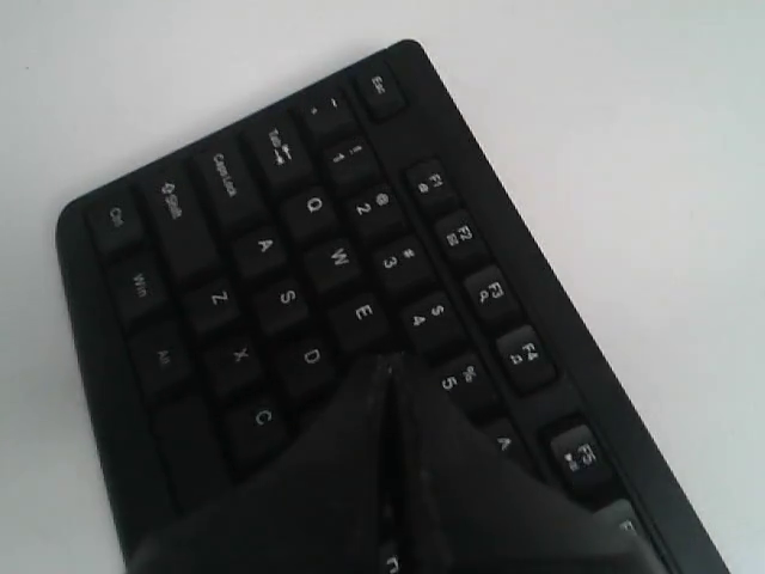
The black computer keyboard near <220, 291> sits 0.18 m from the camera.
